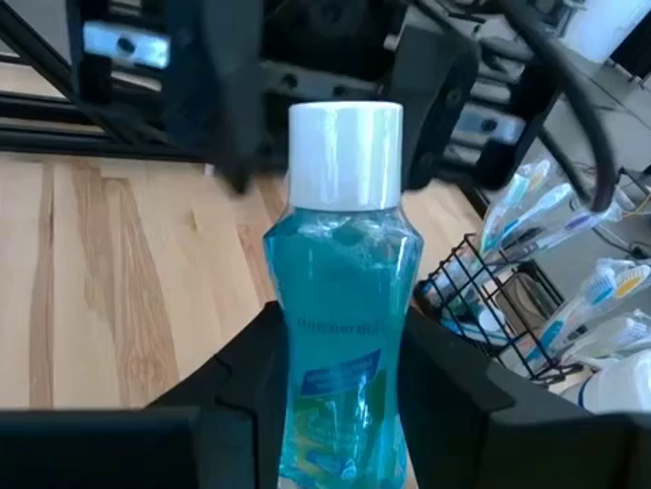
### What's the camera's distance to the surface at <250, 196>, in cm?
About 52.1 cm from the camera.

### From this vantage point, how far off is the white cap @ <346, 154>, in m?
Looks like 0.088 m.

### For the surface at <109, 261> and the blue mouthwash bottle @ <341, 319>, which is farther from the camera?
My answer is the surface at <109, 261>.

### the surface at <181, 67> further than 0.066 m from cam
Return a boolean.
True

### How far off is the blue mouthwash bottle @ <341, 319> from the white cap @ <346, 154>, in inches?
Somewhere around 1.3 in.

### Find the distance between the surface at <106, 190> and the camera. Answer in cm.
It's about 44.0 cm away.

